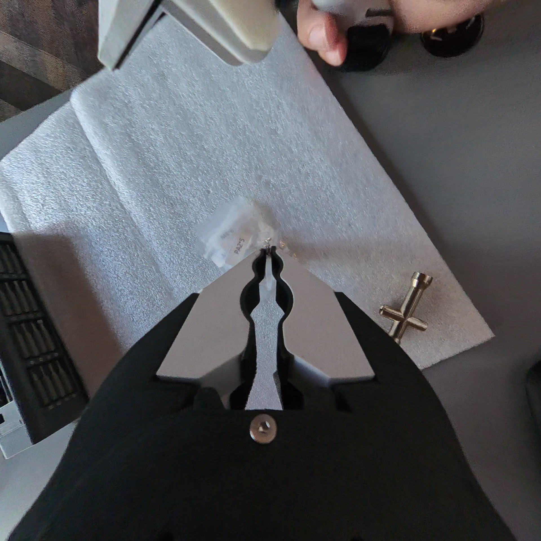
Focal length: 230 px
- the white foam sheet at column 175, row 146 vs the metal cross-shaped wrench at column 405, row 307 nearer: the metal cross-shaped wrench
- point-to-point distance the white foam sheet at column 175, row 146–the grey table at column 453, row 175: 7.6 inches
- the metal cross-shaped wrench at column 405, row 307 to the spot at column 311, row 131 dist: 5.1 inches
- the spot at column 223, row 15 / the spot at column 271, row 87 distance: 2.7 inches
